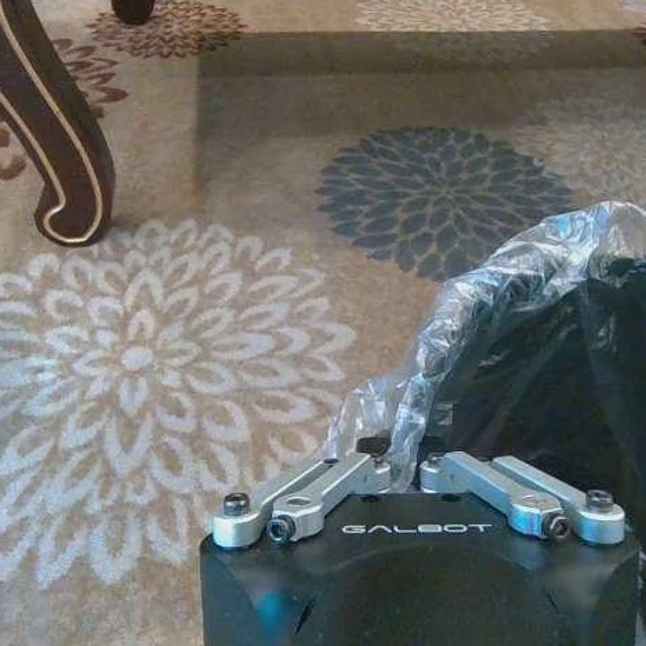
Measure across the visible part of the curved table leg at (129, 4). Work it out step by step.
Real size ≈ 8.0 cm
Edge pixels: (112, 4), (153, 4)
Apparent size = 153 - 112 = 41 px
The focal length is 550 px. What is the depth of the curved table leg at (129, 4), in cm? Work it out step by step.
Distance = focal length × real size / apparent size = 550 × 8.0 / 41 = 107.3 cm
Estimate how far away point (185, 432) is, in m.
0.514
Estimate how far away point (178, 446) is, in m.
0.506
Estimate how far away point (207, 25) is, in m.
1.130
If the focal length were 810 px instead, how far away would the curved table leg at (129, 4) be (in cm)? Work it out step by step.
Distance = focal length × real size / apparent size = 810 × 8.0 / 41 = 158.0 cm
